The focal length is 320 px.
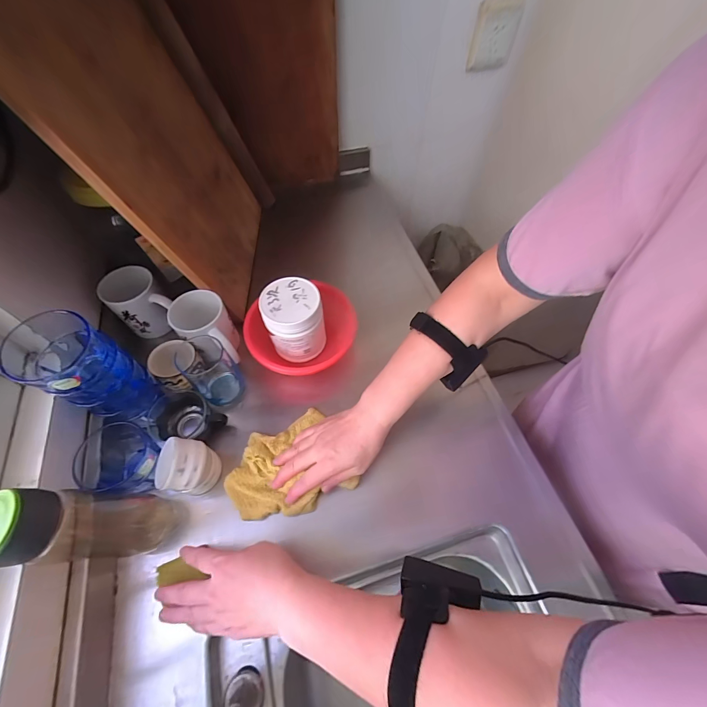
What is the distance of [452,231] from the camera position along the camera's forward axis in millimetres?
977

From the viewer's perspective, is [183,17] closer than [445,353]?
No

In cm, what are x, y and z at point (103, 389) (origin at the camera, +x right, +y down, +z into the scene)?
(-28.9, 4.1, 36.9)

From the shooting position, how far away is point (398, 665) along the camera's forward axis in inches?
8.48

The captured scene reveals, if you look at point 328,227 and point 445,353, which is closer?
point 445,353

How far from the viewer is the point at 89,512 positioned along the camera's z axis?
0.330m

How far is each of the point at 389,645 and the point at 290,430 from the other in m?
0.291

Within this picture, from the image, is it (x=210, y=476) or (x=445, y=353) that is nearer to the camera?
(x=445, y=353)

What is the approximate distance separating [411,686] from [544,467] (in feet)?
1.493

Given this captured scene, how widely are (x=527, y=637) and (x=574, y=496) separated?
0.362m

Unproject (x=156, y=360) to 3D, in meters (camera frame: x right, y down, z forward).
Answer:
(-0.290, 0.010, 0.468)

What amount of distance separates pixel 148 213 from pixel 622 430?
56.0 cm

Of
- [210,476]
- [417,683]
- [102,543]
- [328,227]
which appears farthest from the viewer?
[328,227]

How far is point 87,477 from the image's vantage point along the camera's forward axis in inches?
15.10

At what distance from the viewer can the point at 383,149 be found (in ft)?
2.555

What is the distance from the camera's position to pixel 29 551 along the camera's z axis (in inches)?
11.00

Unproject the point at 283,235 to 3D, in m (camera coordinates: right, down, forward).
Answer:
(-0.185, -0.311, 0.837)

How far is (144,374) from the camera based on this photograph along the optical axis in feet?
1.429

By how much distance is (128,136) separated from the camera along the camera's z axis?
0.378 metres

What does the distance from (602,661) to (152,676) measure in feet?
2.221

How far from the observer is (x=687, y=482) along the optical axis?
21.1 centimetres

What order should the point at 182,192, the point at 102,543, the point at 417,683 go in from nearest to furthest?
the point at 417,683, the point at 102,543, the point at 182,192

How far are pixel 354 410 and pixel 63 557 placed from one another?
32.1 cm
